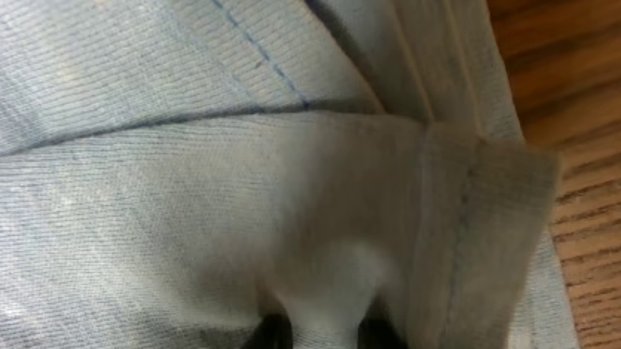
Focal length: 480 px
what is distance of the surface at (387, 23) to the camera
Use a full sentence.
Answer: The surface at (387, 23) is at a depth of 6.6 centimeters.
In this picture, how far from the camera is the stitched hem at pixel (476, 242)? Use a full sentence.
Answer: Along the camera's viewing axis, the stitched hem at pixel (476, 242) is 8.2 centimeters out.
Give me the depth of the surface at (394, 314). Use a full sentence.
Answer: Along the camera's viewing axis, the surface at (394, 314) is 9.0 centimeters out.
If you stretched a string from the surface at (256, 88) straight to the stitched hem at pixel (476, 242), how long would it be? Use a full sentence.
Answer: The actual distance between the surface at (256, 88) and the stitched hem at pixel (476, 242) is close to 4.5 centimeters.
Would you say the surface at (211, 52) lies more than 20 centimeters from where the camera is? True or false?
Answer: false
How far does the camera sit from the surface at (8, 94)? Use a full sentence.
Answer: The surface at (8, 94) sits 7.4 centimeters from the camera.
